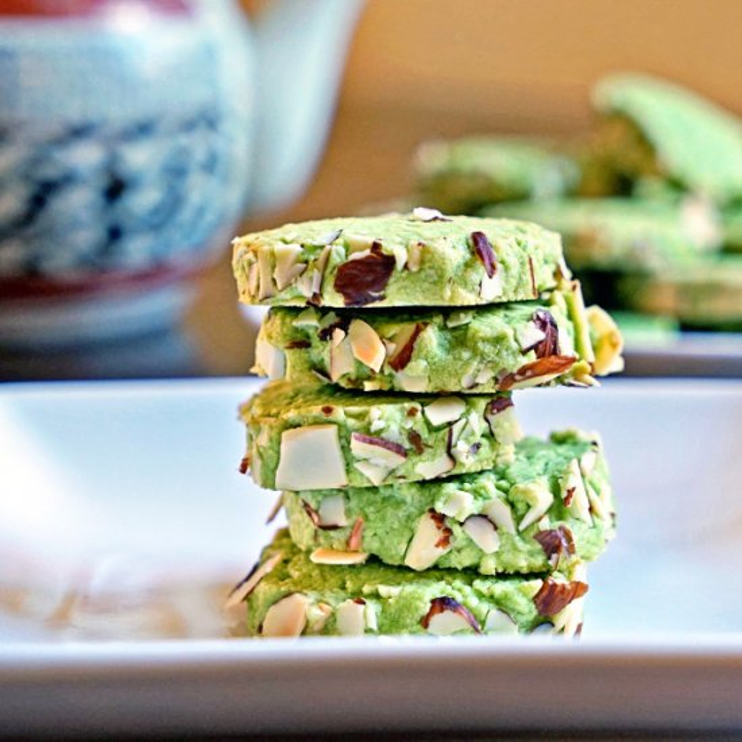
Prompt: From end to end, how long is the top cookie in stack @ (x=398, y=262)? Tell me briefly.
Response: It's about 4.4 centimeters long.

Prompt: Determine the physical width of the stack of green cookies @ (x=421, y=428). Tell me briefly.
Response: 5.2 centimeters wide.

